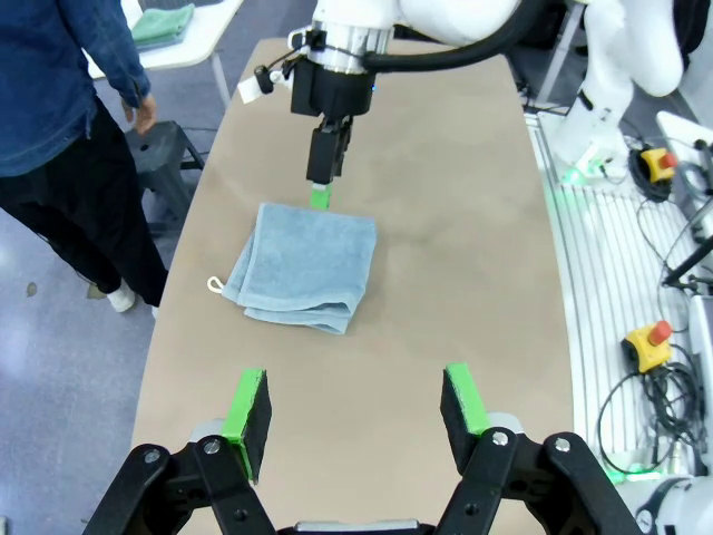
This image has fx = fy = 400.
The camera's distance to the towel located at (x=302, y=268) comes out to 57.6 cm.
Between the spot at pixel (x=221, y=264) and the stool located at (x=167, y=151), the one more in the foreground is the spot at pixel (x=221, y=264).
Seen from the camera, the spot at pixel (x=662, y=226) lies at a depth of 79.4 cm.
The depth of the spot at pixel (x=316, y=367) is 51.7 cm.
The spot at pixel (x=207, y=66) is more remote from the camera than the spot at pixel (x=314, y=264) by 162.2 cm.
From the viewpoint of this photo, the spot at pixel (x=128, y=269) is 104.6 cm away.
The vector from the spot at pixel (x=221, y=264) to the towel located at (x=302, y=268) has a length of 12.6 cm.
